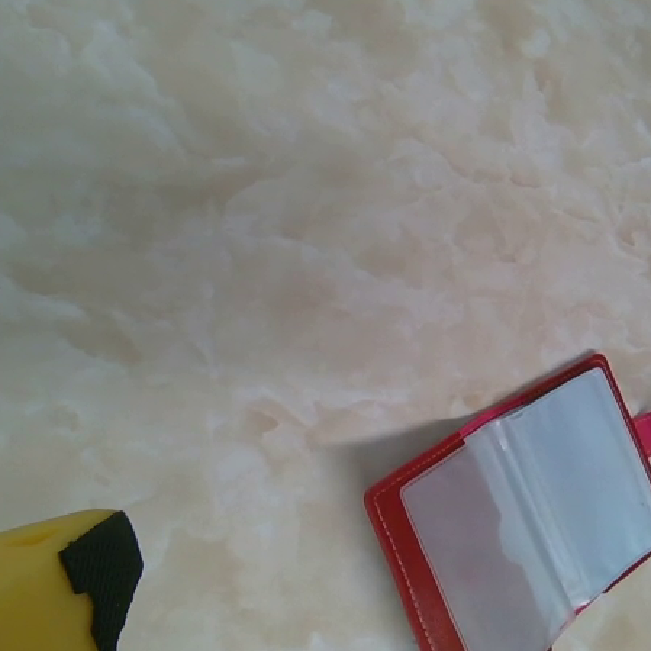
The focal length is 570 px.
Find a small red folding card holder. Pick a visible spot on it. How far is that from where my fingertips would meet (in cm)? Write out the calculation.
Where the fingertips would meet: at (415, 542), depth ≈ 9.4 cm
Small red folding card holder: at (515, 521), depth ≈ 24.9 cm
Ahead = object depth - fingertip depth = 24.9 - 9.4 = 15.5 cm
Right of the fingertips ≈ 4.5 cm
Down from the fingertips ≈ 4.8 cm
Total distance = √(ahead² + right² + down²) = √(15.5² + 4.5² + 4.8²) = 16.8 cm
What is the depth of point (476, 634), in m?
0.223
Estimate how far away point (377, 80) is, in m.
0.275
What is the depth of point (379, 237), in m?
0.260
